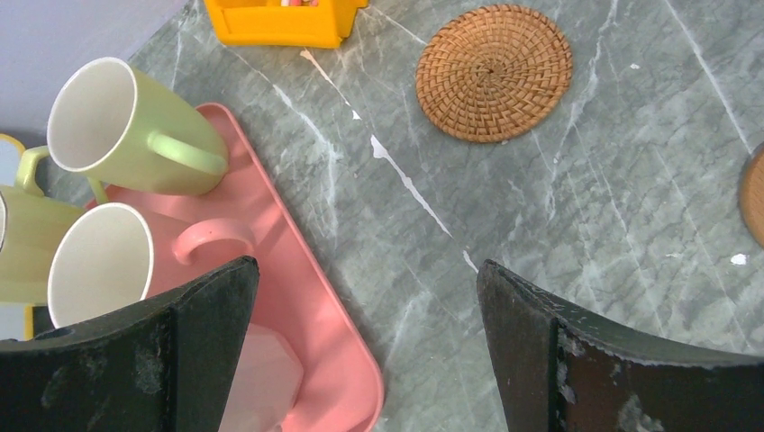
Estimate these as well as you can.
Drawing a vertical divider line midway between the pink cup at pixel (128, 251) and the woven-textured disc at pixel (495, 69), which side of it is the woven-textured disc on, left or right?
right
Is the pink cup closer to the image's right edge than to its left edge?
no
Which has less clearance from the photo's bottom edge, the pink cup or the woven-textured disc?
the pink cup
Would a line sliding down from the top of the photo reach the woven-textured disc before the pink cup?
yes
